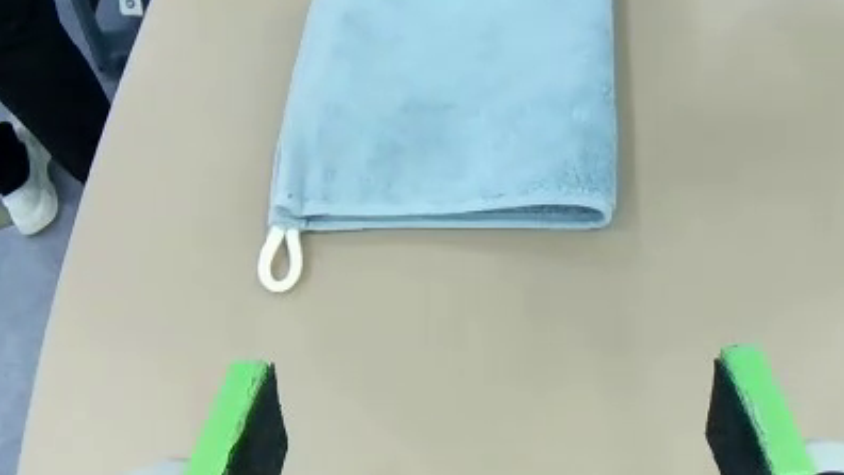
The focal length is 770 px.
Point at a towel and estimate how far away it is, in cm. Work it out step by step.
Pixel: (448, 105)
Opposite edges: (300, 44), (611, 37)
Size in pixels = √((611 − 300)² + (44 − 37)²) = 311 px
Real size ≈ 17.6 cm
Depth = focal length × real size / size in pixels = 770 × 17.6 / 311 = 43.6 cm
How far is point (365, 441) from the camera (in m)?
0.315
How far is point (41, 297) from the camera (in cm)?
129.0
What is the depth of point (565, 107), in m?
0.404
